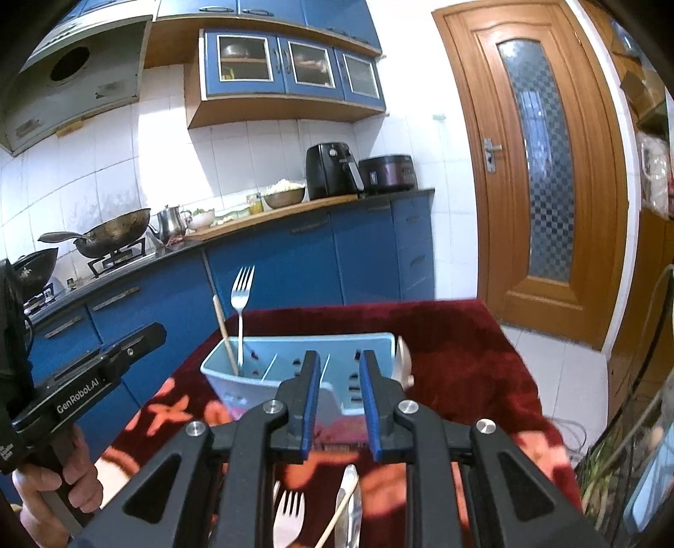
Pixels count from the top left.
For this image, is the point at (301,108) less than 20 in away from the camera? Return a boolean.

False

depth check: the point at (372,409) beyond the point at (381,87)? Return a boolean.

False

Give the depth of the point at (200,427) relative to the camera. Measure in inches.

Close to 2.6 in.

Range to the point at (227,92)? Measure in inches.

I'd say 27.5 in.

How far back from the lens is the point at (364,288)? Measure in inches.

Maybe 43.8 in.

